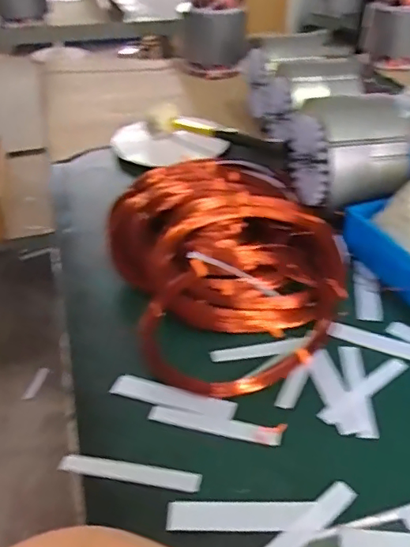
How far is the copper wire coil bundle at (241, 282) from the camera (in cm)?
61.8
